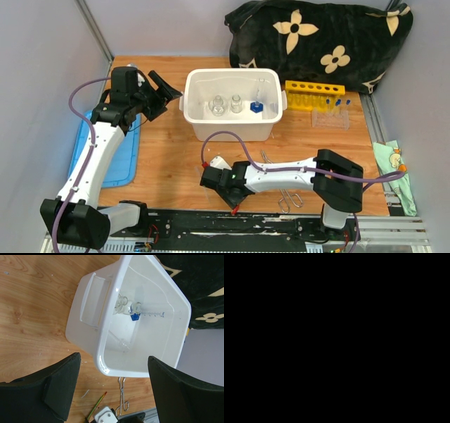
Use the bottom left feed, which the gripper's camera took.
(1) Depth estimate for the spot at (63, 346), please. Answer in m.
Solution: Depth: 0.354 metres.
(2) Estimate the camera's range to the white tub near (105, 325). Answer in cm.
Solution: Somewhere near 20.7 centimetres.
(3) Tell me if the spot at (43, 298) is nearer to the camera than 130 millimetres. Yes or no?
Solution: no
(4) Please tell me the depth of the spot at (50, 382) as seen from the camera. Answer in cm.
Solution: It's about 8.1 centimetres away.
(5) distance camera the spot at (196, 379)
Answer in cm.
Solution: The spot at (196, 379) sits about 8.4 centimetres away.
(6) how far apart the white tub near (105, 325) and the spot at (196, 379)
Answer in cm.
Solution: 14.6 centimetres
